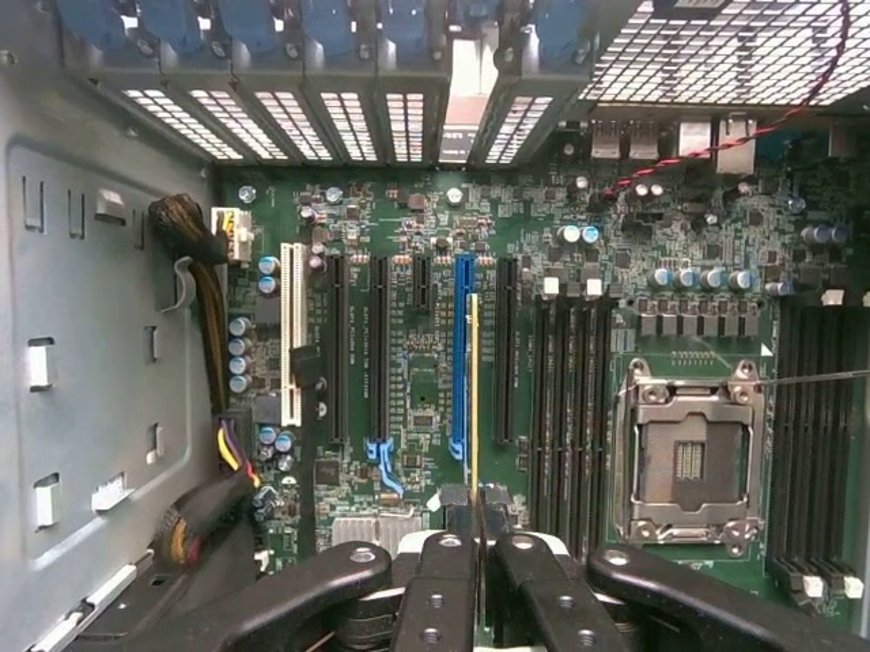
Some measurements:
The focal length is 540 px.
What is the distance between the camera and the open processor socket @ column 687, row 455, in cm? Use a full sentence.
The range from the camera to the open processor socket @ column 687, row 455 is 27.0 cm.

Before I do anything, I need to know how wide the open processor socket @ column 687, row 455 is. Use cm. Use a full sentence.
To grasp the open processor socket @ column 687, row 455, the gripper must open about 7.7 cm.

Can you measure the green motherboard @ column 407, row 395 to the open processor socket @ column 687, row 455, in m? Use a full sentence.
The real-world distance between the green motherboard @ column 407, row 395 and the open processor socket @ column 687, row 455 is approximately 0.145 m.

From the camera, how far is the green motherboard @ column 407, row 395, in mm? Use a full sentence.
The green motherboard @ column 407, row 395 is at a depth of 267 mm.

